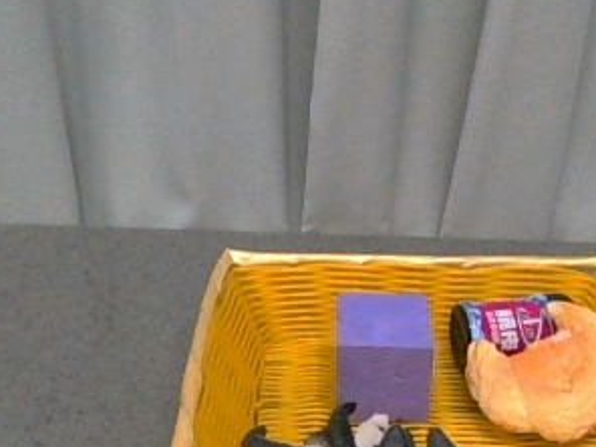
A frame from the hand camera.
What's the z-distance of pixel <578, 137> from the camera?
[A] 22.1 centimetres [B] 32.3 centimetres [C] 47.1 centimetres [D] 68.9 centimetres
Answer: [D]
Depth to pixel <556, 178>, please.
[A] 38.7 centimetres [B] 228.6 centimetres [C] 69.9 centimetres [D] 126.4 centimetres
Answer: [C]
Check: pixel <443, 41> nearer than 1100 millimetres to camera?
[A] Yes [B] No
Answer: [A]
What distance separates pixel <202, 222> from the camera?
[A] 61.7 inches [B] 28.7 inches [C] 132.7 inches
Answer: [B]
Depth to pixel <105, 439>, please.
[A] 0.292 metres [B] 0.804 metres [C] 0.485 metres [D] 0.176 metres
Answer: [C]
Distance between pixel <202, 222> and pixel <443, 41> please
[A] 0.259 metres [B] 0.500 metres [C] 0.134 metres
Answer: [A]
